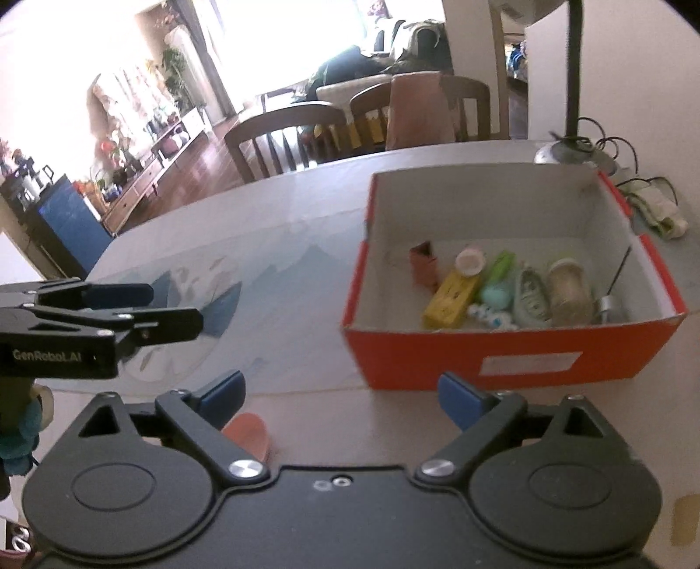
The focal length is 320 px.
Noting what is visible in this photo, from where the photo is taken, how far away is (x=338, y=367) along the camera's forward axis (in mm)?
327

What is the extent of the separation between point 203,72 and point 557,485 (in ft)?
16.550

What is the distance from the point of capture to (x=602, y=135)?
520 mm

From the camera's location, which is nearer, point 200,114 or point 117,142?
point 117,142

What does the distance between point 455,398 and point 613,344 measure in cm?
17.6

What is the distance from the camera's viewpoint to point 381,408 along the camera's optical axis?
288 mm

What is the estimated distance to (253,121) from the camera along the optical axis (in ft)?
3.083

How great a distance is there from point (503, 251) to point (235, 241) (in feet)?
1.344

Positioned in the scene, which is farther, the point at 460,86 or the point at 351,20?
the point at 351,20

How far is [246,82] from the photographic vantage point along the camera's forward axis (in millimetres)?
3731

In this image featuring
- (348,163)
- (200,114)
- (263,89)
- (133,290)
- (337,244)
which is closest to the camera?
(133,290)

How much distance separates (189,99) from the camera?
11.336 ft

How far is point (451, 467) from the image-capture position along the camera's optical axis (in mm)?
56

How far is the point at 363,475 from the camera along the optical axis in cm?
5.6

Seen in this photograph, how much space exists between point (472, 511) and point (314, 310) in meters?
0.344

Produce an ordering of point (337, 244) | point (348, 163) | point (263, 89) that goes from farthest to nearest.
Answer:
point (263, 89) → point (348, 163) → point (337, 244)

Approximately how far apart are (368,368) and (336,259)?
0.200 meters

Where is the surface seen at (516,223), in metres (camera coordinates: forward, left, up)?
(0.354, -0.211, 0.092)

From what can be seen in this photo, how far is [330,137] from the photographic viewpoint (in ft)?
5.866

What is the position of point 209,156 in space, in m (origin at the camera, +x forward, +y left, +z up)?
(3.421, 1.608, 1.710)

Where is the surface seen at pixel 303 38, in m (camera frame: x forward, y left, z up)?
(3.278, 0.535, 3.444)

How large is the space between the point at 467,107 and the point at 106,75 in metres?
3.511

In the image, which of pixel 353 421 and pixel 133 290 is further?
pixel 353 421
